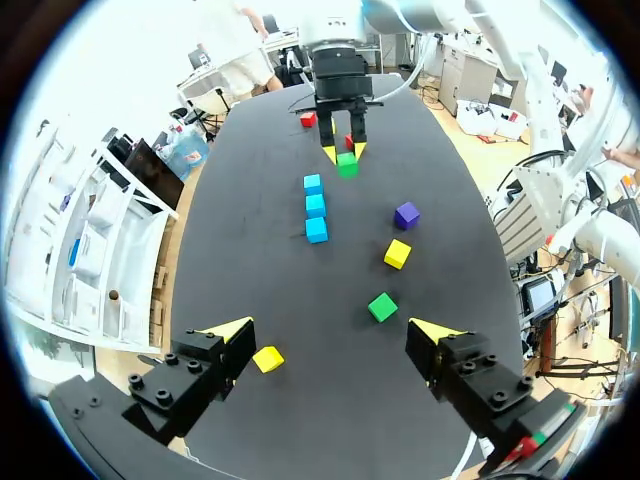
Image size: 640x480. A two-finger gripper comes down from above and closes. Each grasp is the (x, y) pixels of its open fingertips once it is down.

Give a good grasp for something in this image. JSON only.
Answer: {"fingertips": [[389, 226], [419, 210]]}

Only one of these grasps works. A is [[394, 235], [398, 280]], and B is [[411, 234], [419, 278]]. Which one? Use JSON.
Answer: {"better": "A", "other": "slips"}

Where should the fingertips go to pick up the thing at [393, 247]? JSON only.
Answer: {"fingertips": [[382, 249], [410, 264]]}

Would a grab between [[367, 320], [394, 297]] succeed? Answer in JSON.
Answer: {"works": true}

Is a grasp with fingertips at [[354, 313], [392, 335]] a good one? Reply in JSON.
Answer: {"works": false, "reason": "slips"}

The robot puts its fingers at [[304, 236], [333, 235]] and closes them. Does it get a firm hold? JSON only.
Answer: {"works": true}

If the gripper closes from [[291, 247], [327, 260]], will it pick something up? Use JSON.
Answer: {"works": false, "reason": "misses"}

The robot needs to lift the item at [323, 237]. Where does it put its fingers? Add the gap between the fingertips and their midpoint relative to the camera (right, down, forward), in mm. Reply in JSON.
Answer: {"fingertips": [[303, 236], [333, 230]], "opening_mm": 52, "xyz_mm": [-20, -20, 362]}

